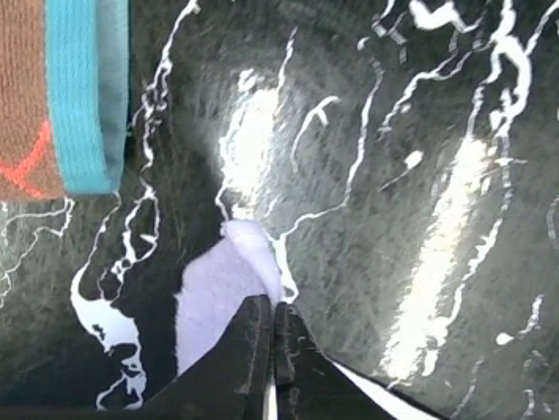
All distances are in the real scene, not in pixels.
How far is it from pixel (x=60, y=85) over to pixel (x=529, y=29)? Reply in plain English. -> Close to 154 millimetres.
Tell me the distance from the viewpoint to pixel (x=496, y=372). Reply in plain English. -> The depth is 254 millimetres.
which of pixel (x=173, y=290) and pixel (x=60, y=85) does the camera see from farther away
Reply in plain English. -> Pixel (x=173, y=290) lies farther out.
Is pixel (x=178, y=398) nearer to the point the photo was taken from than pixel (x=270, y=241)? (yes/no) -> yes
